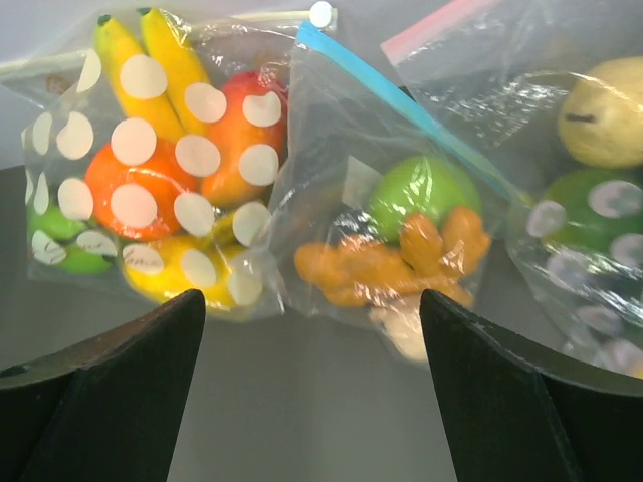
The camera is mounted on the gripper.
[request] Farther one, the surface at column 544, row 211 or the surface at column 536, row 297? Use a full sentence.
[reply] Between the surface at column 544, row 211 and the surface at column 536, row 297, the more distant from the lens is the surface at column 536, row 297.
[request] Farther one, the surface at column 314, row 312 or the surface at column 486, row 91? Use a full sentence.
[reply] Between the surface at column 314, row 312 and the surface at column 486, row 91, the more distant from the lens is the surface at column 314, row 312.
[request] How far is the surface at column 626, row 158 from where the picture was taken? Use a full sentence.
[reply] The estimated depth of the surface at column 626, row 158 from the camera is 23.3cm.
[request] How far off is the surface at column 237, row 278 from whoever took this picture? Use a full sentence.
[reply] From the lens, the surface at column 237, row 278 is about 26.6cm away.
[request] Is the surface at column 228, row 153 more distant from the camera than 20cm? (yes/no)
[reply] yes
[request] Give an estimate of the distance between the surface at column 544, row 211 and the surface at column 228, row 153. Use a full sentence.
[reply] The surface at column 544, row 211 and the surface at column 228, row 153 are 20.8cm apart.
